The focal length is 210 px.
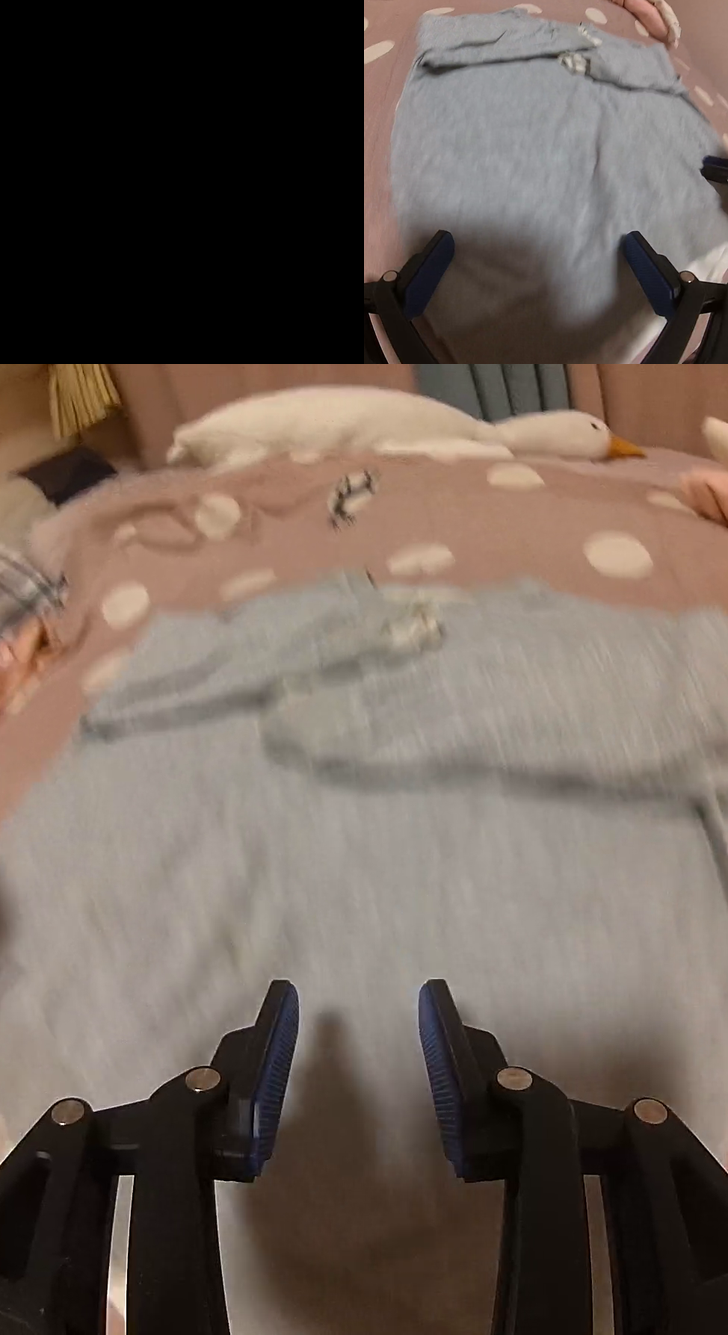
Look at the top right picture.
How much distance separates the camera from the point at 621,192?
0.487ft

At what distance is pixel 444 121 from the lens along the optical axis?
14.0cm

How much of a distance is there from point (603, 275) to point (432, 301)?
104 mm

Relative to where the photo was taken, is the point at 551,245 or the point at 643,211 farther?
the point at 643,211

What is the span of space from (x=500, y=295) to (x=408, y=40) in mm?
316

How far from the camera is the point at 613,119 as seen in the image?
0.607 ft

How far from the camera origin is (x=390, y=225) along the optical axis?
95mm

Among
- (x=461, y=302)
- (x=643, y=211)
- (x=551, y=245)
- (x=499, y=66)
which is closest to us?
(x=461, y=302)

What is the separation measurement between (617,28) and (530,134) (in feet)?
1.476

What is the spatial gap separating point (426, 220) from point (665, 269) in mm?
127

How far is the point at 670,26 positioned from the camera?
0.387 metres

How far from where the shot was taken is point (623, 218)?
0.139 m

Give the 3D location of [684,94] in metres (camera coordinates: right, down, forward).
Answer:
(0.224, -0.138, 0.252)

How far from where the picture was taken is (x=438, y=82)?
159 millimetres

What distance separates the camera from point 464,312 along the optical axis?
0.088 meters

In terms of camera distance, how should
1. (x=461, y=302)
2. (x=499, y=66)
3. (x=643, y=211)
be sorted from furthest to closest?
(x=499, y=66)
(x=643, y=211)
(x=461, y=302)

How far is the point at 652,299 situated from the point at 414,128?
7.27 inches

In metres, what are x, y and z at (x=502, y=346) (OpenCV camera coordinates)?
(-0.023, 0.092, 0.084)

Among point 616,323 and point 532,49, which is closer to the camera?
point 616,323

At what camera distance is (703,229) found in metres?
0.154

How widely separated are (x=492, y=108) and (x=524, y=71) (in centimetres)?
7.1

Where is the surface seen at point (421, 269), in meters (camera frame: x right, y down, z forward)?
(-0.051, 0.037, 0.068)

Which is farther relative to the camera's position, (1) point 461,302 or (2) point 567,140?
(2) point 567,140
